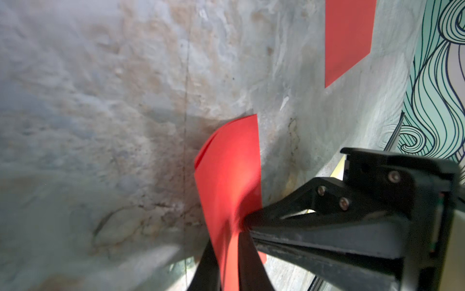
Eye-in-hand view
From the hand camera's perspective, the red paper located at (x=349, y=14) is offset from the gripper centerline by 0.122m up.
To be level with the red paper located at (x=349, y=14), the gripper must still advance 0.119m.
With respect to the fingers, the red paper located at (x=349, y=14) is located on the right.
